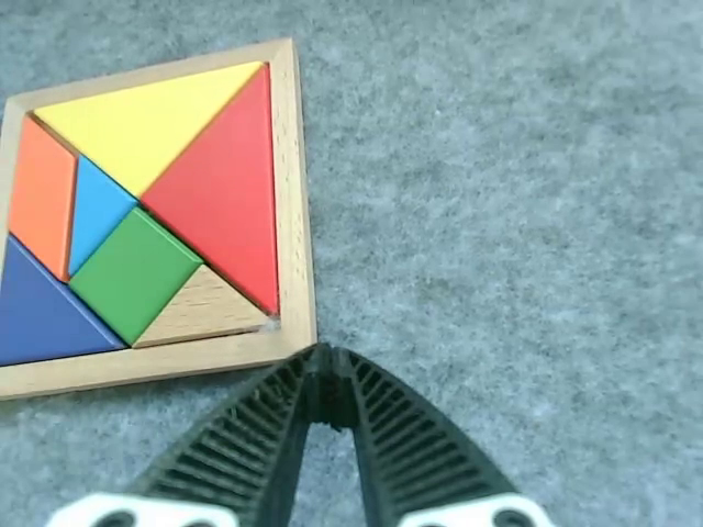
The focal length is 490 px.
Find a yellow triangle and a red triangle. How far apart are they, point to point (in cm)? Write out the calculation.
Yellow triangle: pixel (133, 131), depth ≈ 17.8 cm
Red triangle: pixel (213, 197), depth ≈ 16.3 cm
Offset across the image ≈ 4.1 cm
Depth offset = 17.8 - 16.3 = 1.5 cm
Distance = sqrt(offset across the image^2 + depth offset^2) = sqrt(4.1^2 + 1.5^2) = 4.4 cm
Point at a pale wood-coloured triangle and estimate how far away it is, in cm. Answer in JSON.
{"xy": [209, 307], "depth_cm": 15.2}
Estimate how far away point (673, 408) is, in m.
0.130
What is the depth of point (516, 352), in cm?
14.0
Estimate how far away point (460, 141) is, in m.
0.164
